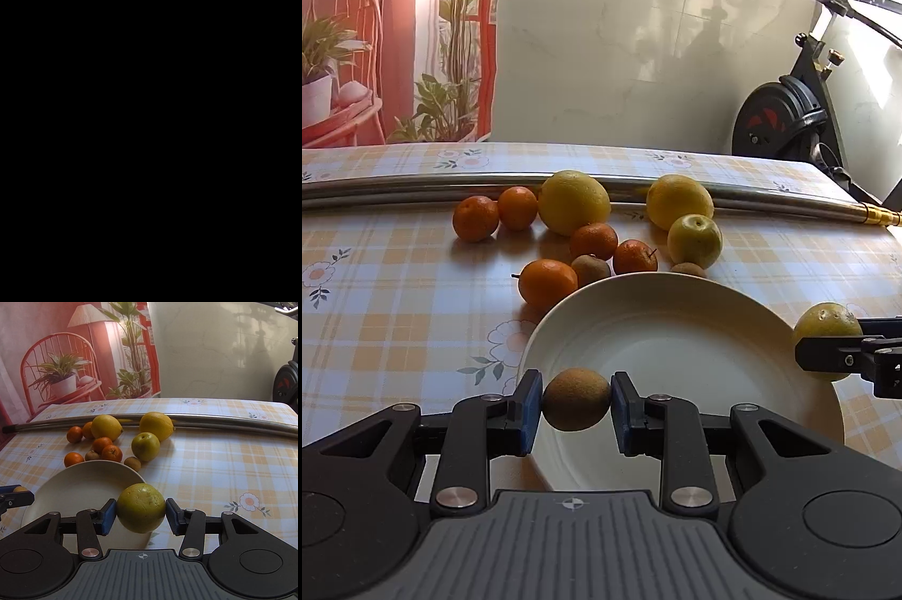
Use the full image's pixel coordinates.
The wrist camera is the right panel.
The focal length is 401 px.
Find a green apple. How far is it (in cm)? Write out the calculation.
Location: (694, 239)
Edge pixels: (667, 234), (722, 246)
Size in the image = √((722 - 667)² + (246 - 234)²) = 56 px
Real size ≈ 4.6 cm
Distance from the camera = focal length × real size / size in the image = 401 × 4.6 / 56 = 32.9 cm
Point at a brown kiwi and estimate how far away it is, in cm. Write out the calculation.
Location: (576, 400)
Edge pixels: (576, 367), (576, 431)
Size in the image = 431 - 367 = 64 px
Real size ≈ 2.3 cm
Distance from the camera = focal length × real size / size in the image = 401 × 2.3 / 64 = 14.4 cm
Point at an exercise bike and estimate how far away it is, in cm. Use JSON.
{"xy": [811, 107], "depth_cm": 98.8}
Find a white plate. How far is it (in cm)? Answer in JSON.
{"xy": [688, 330], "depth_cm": 26.8}
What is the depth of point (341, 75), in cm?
59.5
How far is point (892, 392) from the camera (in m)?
0.120
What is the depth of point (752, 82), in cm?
138.8
